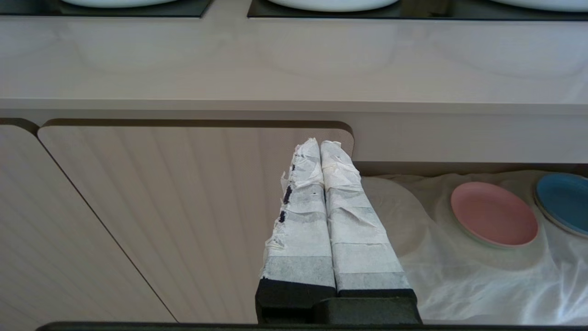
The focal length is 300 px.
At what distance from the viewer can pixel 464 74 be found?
410mm

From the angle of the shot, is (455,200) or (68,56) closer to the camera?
(68,56)

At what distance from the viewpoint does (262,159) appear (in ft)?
1.35

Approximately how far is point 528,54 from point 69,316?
1.22 metres

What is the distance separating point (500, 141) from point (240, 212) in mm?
393

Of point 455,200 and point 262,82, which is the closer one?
point 262,82

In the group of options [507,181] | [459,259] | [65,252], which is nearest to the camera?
[65,252]

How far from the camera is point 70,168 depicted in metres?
0.43

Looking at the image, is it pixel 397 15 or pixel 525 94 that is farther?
pixel 397 15

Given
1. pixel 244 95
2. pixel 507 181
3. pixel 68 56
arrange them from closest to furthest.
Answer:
pixel 244 95 < pixel 68 56 < pixel 507 181

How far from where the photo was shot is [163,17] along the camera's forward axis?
1.812 ft

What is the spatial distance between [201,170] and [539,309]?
75.1 centimetres

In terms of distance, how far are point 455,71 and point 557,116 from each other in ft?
0.43

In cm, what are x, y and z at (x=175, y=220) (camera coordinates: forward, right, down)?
(51.1, -20.5, 9.0)

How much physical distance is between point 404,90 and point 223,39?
0.978ft

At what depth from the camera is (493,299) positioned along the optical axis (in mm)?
658

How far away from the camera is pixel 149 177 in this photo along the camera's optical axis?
439mm

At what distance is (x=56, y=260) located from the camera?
2.033ft

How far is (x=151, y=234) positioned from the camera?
21.29 inches

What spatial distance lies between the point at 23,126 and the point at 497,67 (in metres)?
0.65

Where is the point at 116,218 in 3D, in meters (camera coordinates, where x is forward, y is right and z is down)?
(0.511, -0.306, 0.087)

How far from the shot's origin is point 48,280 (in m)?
0.69

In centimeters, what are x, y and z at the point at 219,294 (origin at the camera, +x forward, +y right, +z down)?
(71.6, -18.2, 30.3)
